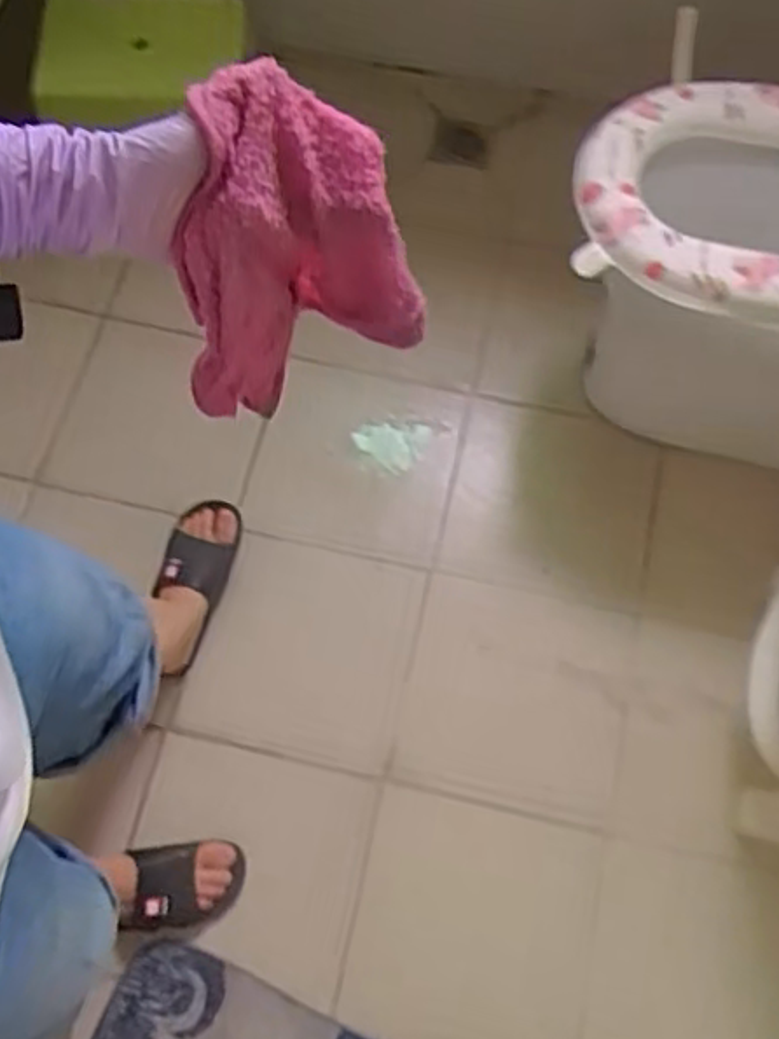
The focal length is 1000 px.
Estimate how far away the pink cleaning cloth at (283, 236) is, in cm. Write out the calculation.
Endpoints: (265, 57), (265, 418)
Actual span ≈ 20.1 cm
Span in the image = 418 - 57 = 361 px
Depth = focal length * actual span / span in the image = 1000 * 20.1 / 361 = 55.7 cm
